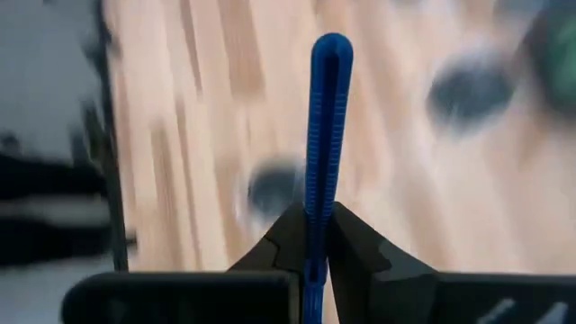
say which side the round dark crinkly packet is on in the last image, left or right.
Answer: right
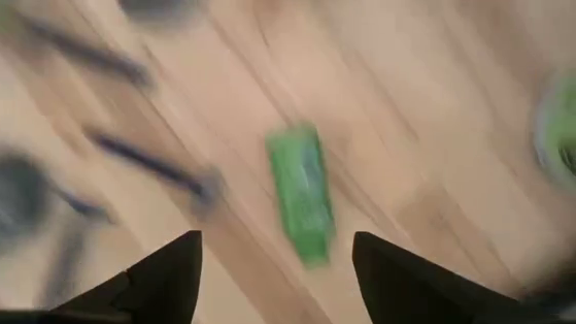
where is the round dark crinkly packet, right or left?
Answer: left
